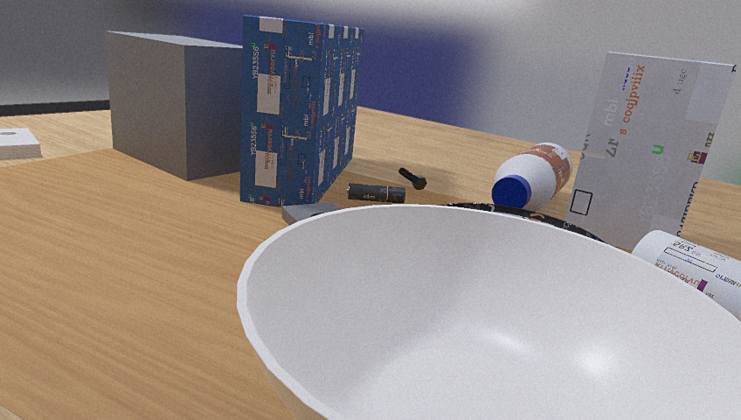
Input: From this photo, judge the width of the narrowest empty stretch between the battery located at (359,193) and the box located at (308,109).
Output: Around 20 mm
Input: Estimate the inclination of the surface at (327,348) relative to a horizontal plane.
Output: Around 42 deg
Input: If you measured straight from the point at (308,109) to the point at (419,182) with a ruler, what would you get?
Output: Around 155 mm
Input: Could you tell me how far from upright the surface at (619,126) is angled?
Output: Around 0 deg
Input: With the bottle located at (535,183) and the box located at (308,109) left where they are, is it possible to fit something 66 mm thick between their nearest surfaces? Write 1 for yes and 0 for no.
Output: 1
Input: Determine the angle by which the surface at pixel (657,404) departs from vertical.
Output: Around 44 deg
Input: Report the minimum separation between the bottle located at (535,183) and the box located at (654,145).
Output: Around 18 mm
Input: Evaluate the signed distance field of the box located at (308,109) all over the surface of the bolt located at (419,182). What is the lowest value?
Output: Around 58 mm
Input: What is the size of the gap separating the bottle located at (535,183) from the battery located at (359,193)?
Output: Around 73 mm
